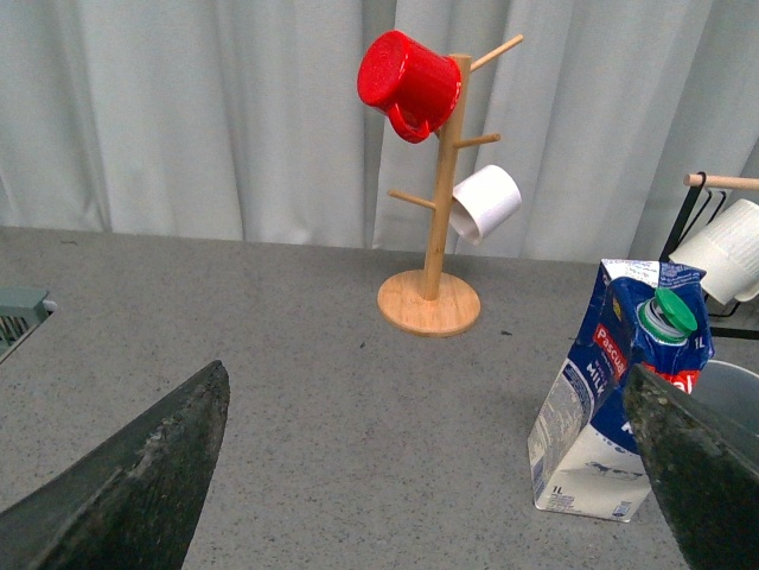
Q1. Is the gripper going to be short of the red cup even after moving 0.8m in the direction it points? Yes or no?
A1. No.

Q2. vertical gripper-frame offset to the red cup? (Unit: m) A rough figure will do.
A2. Up by 0.02m.

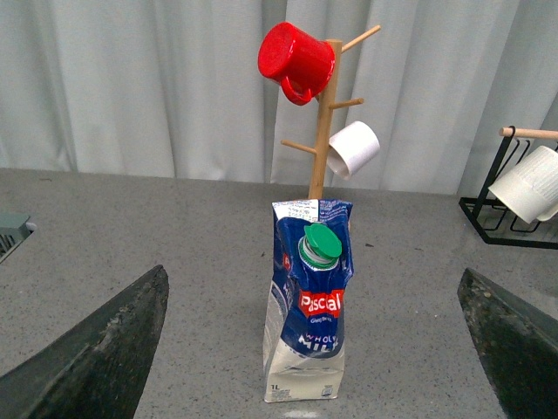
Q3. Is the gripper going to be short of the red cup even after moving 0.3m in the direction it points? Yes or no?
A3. Yes.

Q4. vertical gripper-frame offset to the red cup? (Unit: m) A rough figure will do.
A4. Up by 0.02m.

